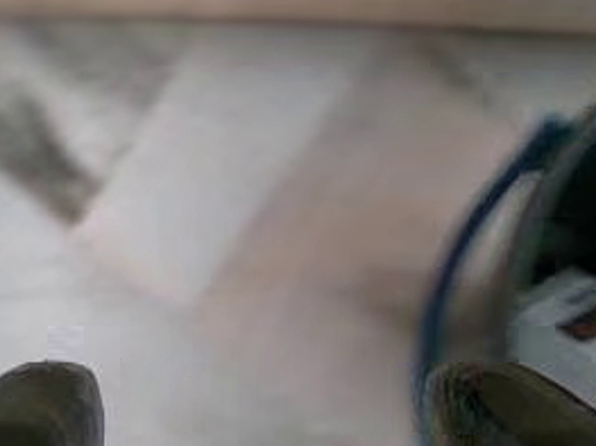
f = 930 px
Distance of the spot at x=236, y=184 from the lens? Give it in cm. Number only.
69.5
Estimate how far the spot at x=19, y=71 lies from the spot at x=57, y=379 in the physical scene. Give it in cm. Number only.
66.3
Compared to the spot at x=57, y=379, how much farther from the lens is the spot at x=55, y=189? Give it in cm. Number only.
59.6
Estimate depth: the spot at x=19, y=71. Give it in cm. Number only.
70.7
